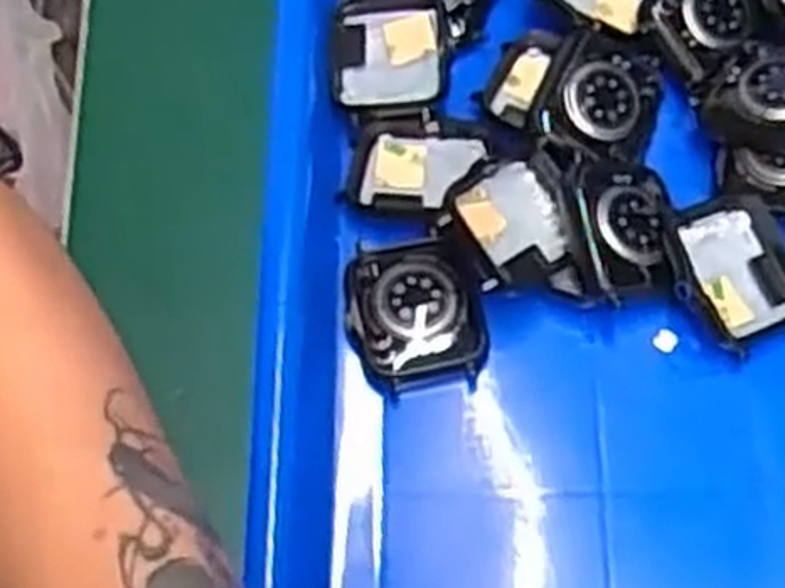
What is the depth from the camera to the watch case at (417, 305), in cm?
35.5
